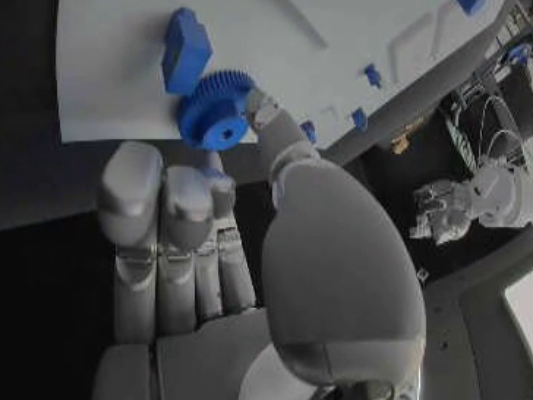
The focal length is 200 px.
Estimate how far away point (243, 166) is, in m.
0.28
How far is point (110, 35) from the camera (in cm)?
6.0
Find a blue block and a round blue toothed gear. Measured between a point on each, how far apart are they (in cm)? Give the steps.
Blue block: pixel (188, 47), depth ≈ 6.0 cm
Round blue toothed gear: pixel (211, 117), depth ≈ 11.6 cm
Difference across the image ≈ 0.5 cm
Depth difference = 11.6 - 6.0 = 5.6 cm
Straight-line distance = sqrt(difference across the image^2 + depth difference^2) = sqrt(0.5^2 + 5.6^2) = 5.6 cm
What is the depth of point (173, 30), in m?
0.07
